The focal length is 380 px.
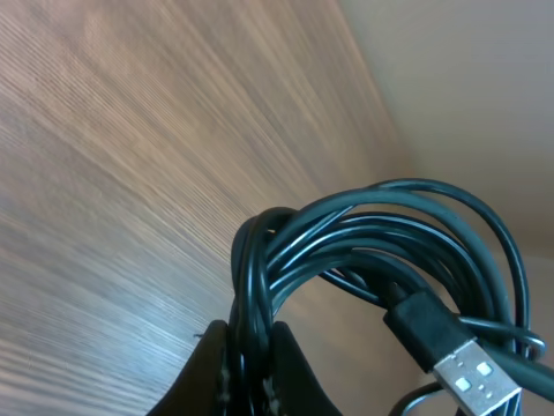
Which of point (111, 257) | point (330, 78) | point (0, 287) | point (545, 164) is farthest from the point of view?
point (545, 164)

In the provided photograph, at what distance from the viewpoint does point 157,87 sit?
0.29m

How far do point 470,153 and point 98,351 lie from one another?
659 mm

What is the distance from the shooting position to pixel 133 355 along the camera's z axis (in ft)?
0.94

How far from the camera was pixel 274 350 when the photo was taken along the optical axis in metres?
0.08

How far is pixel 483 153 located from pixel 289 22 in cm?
43.4

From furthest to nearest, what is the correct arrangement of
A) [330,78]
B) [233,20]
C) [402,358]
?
[402,358] → [330,78] → [233,20]

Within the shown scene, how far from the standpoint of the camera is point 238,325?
0.08 meters

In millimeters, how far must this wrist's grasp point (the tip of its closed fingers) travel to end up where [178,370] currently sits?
264

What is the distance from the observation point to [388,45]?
1.814 ft

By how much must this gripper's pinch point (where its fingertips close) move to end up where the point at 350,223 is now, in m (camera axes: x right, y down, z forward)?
(0.029, -0.030, 0.016)

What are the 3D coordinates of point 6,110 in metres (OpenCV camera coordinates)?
(-0.162, -0.058, 0.211)

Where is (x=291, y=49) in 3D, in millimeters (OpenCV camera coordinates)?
(16, -183, 433)

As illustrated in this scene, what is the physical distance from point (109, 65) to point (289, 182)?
235mm

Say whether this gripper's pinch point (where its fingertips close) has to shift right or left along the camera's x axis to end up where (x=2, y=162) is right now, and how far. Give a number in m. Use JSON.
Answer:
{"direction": "left", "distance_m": 0.156}

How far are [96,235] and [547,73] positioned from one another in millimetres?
577

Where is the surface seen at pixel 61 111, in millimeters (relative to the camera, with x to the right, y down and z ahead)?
(-142, -64, 237)

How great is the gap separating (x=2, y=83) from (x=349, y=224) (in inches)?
8.79

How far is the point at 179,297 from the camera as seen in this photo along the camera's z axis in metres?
0.32

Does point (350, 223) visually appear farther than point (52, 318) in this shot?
No

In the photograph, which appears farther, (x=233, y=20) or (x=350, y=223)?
(x=233, y=20)

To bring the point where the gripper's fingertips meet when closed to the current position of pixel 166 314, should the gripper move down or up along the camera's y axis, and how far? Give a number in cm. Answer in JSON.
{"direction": "down", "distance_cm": 5.6}

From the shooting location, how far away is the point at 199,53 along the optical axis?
1.069ft

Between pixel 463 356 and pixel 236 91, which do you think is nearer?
pixel 463 356

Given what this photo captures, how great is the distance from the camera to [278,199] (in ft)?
1.39

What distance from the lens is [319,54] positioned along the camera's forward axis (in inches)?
18.78

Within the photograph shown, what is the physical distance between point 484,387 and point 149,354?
0.859 feet
